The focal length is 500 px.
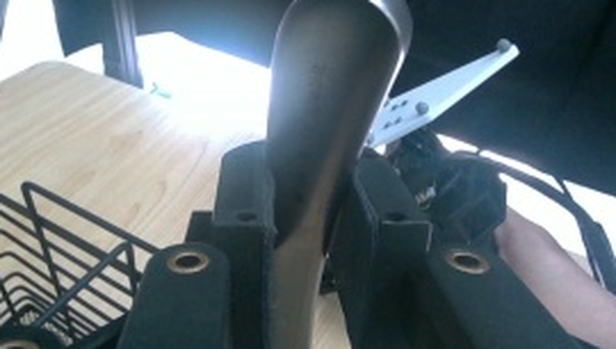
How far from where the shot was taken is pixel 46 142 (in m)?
0.433

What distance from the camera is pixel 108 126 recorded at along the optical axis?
0.460 meters

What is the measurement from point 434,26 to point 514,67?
0.190 metres

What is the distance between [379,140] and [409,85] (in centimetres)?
101.2

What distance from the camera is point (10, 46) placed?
1.824 meters

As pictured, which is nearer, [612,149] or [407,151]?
[407,151]

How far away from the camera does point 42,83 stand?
506 mm

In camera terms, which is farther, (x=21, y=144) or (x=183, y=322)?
(x=21, y=144)

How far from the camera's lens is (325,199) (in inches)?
3.65

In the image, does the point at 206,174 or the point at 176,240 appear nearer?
the point at 176,240

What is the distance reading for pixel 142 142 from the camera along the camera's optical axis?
0.447 meters

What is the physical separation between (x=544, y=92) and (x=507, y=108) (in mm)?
81

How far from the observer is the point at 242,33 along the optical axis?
4.664ft

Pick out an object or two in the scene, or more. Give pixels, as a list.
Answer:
- metal utensil handle (327, 124)

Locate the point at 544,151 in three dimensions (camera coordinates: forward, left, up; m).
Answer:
(1.182, -0.529, 0.052)

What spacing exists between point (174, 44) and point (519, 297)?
1.655m

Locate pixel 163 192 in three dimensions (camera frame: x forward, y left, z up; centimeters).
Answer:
(40.1, 12.1, -1.5)

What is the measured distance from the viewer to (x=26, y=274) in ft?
1.056
